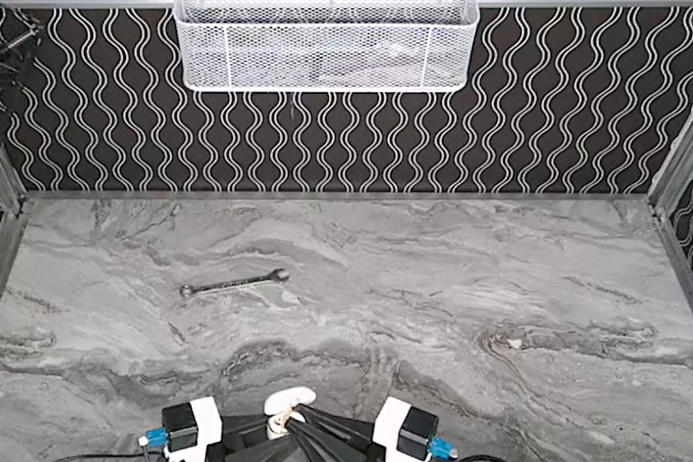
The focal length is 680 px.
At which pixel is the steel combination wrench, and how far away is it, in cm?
(274, 272), 112.2 cm
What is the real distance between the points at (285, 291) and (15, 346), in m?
0.421
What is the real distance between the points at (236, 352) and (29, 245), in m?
0.426
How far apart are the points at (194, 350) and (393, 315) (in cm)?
31.6
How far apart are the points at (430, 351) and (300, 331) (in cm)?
20.0
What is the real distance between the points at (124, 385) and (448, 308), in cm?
51.1
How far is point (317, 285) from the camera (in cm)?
111.0
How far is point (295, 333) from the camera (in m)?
1.049
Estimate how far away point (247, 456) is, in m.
0.639
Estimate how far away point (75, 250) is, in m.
1.149
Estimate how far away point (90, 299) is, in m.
1.106
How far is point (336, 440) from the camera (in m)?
0.615
